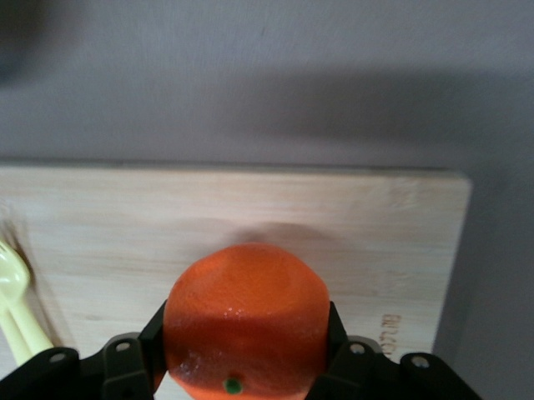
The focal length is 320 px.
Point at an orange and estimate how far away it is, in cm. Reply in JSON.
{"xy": [245, 317], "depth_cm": 12.0}
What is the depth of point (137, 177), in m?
0.175
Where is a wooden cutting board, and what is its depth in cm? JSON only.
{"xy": [108, 235], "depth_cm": 19.2}
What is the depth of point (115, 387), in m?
0.088
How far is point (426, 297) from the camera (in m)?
0.182
